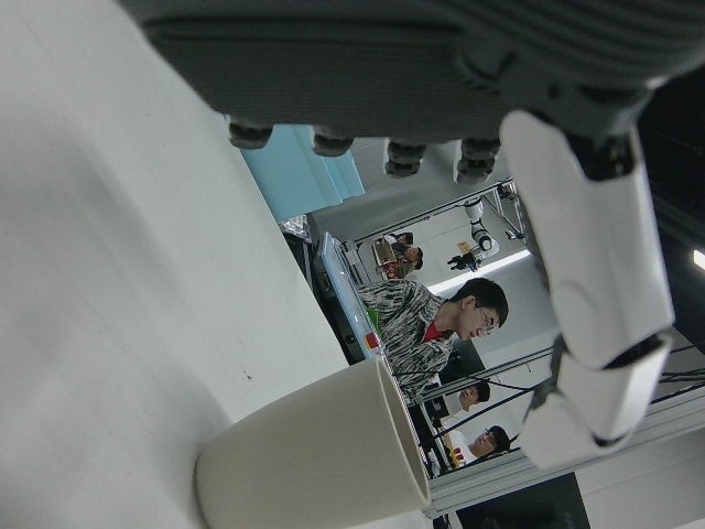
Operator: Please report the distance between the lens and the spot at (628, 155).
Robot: 0.077m
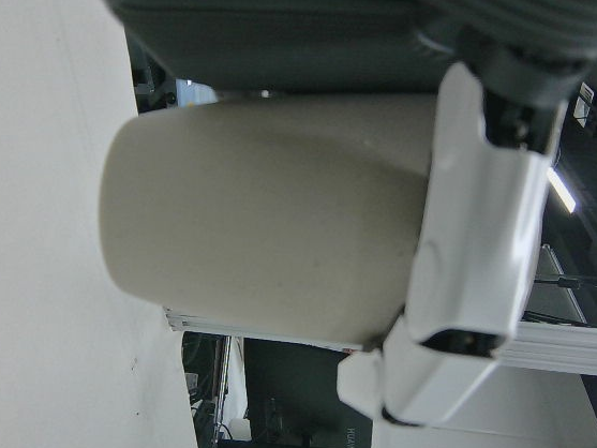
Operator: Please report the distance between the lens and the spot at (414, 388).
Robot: 0.095m
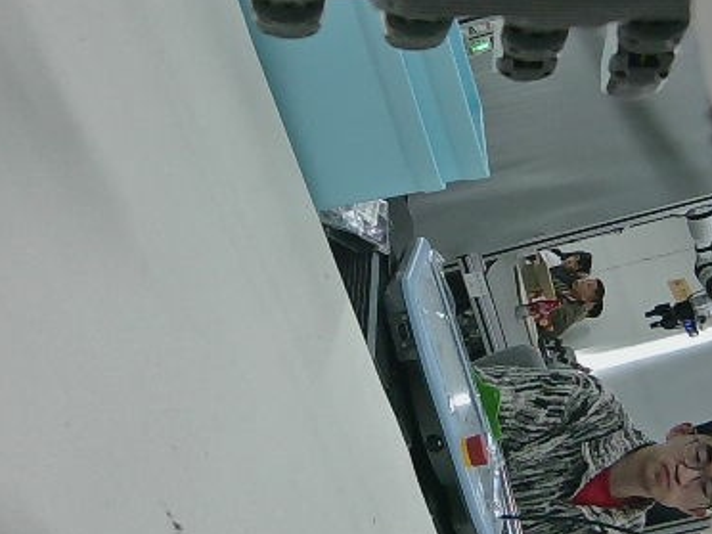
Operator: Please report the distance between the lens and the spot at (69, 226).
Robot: 0.310m
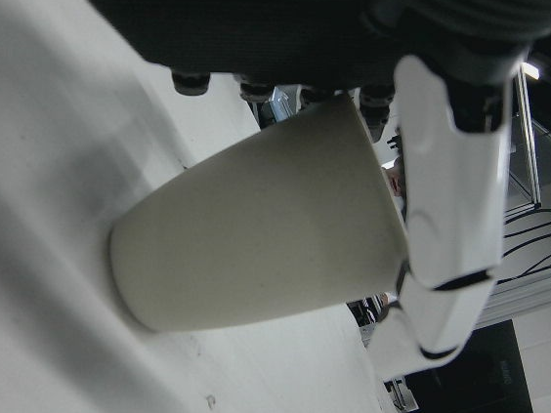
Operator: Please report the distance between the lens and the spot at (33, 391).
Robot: 0.123m
